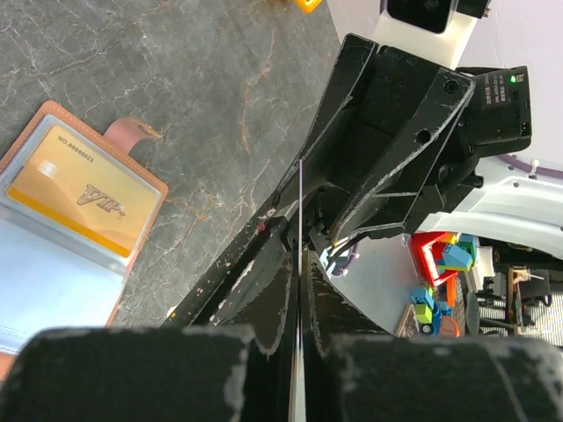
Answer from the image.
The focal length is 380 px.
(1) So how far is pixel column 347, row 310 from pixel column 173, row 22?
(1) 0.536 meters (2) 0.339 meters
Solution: (2)
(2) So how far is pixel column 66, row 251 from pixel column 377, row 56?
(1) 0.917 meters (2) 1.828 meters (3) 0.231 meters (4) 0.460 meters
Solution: (3)
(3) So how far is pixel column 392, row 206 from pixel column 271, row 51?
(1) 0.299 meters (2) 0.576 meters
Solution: (1)
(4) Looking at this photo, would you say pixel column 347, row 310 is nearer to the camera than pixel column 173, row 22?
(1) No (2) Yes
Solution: (2)
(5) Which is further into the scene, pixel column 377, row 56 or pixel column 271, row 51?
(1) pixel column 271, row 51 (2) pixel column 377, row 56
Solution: (1)
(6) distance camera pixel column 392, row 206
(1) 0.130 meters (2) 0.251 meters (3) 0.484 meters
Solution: (2)
